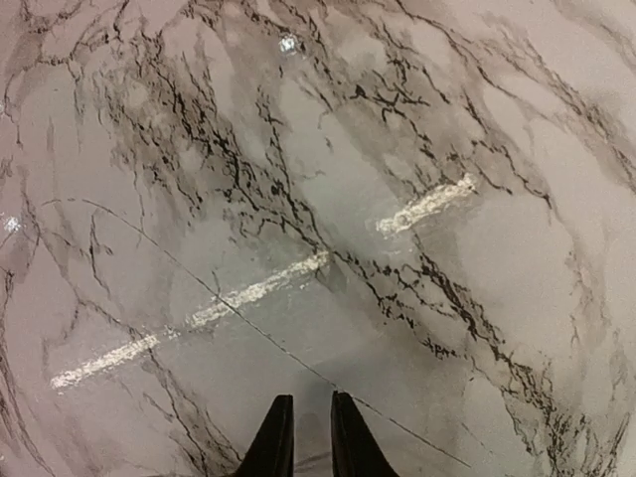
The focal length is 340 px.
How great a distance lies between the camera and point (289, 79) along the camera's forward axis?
0.11 m

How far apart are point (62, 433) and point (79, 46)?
0.645 ft

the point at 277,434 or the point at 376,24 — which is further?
the point at 376,24

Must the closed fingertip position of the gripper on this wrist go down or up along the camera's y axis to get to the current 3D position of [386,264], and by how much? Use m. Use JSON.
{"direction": "up", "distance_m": 0.043}

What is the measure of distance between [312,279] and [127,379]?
0.284ft

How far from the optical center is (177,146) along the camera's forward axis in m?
0.12

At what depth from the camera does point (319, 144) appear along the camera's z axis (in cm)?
11.1

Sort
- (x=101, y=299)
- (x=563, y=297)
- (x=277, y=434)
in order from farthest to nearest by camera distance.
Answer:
(x=101, y=299) > (x=563, y=297) > (x=277, y=434)

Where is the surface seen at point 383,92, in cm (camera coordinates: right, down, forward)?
(2.5, -4.9, 10.9)

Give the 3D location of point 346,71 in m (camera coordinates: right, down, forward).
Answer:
(0.013, -0.058, 0.111)

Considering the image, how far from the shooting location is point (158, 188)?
11.8cm

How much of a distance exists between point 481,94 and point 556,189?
43mm

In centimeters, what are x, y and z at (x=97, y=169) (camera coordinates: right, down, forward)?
(-8.8, -2.8, 12.2)

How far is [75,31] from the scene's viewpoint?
0.428 ft

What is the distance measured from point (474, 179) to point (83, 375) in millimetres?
174

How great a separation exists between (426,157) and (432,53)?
0.136ft

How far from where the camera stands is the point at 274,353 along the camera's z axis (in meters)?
0.11

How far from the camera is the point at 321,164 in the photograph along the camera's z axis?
11.1 cm

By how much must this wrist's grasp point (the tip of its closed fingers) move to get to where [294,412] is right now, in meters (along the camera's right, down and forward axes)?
(-0.006, 0.009, 0.015)

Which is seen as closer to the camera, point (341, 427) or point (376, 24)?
point (341, 427)

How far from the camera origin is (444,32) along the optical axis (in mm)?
107

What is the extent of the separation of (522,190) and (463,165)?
0.077 ft

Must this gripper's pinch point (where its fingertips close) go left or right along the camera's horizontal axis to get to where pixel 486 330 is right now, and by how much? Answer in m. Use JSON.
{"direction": "right", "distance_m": 0.058}

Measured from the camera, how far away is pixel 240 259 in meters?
0.11

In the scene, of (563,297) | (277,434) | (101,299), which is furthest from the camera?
(101,299)

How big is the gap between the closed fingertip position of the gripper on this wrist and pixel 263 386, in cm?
2.4

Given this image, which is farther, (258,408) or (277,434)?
(258,408)
